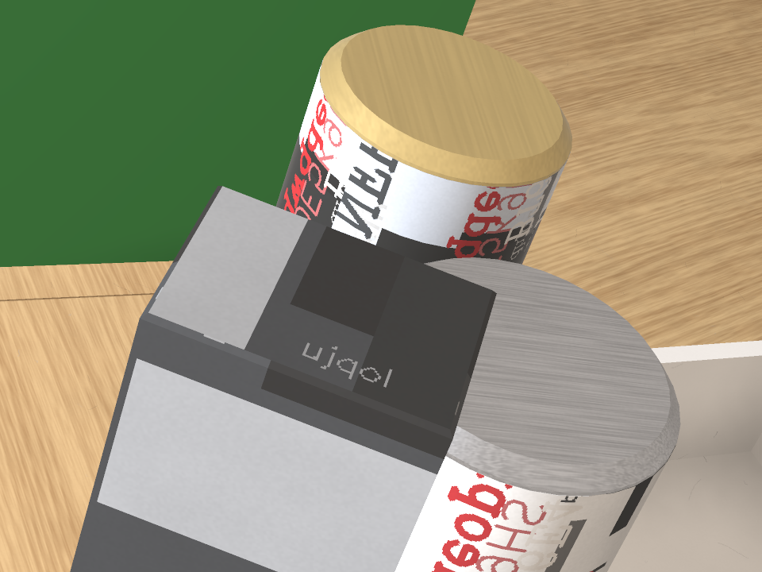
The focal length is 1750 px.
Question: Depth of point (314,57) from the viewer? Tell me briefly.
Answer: The depth is 94.7 centimetres.

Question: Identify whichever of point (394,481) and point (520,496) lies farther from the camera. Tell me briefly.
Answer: Point (520,496) is more distant.

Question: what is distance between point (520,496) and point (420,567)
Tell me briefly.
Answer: Estimated: 3.1 centimetres.

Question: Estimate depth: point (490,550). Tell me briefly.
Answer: 36.3 centimetres or so.

